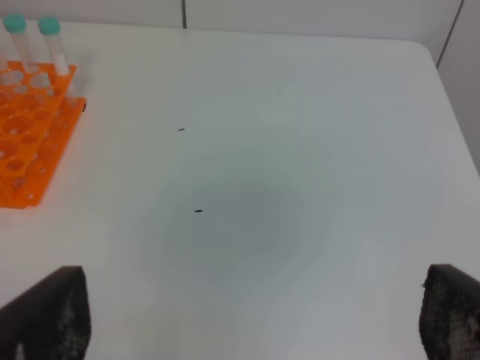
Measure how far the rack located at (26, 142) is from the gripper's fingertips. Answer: 16.4 inches
